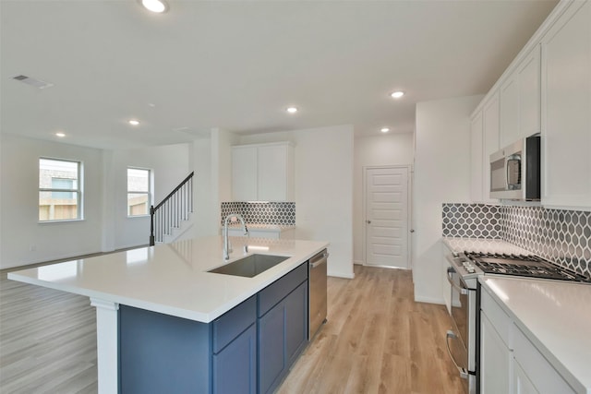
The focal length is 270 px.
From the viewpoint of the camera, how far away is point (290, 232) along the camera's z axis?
4.89 m

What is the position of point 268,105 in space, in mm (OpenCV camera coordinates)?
(-378, -1269, 3756)

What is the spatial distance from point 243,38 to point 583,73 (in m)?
2.09

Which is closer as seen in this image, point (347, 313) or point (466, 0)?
point (466, 0)

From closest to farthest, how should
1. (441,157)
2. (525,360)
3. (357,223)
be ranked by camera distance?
(525,360), (441,157), (357,223)

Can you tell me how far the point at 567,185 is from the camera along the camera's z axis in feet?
4.52

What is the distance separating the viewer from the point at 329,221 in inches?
191

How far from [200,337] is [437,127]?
358 centimetres

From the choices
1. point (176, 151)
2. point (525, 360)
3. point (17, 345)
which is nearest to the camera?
point (525, 360)

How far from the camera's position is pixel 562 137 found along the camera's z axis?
1422mm

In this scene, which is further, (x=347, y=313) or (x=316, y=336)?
(x=347, y=313)

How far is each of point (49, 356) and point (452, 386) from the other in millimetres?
3358

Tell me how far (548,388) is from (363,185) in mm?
4835

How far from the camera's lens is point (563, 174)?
1410 millimetres

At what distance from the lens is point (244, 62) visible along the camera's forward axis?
2.54 m

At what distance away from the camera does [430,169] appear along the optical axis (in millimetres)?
3576

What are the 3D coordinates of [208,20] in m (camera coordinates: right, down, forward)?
(-0.63, -1.27, 1.94)

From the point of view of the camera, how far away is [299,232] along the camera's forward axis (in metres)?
5.04

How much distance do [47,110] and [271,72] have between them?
3.52m

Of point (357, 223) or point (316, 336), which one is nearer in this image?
point (316, 336)

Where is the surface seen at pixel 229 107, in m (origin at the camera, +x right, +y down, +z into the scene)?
(-0.94, -1.27, 3.83)

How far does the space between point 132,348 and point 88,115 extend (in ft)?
13.5

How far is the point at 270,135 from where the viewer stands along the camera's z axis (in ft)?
17.4
